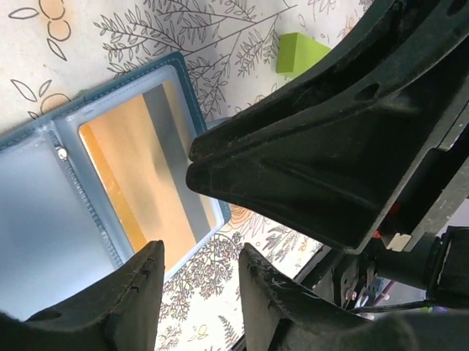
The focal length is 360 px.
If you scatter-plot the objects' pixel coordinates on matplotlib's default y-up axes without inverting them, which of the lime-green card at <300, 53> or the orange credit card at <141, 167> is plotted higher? The orange credit card
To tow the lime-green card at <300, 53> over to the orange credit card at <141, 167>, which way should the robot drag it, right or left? Left
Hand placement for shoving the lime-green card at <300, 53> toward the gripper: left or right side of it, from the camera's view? Right
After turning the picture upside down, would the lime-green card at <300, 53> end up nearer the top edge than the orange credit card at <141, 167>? No
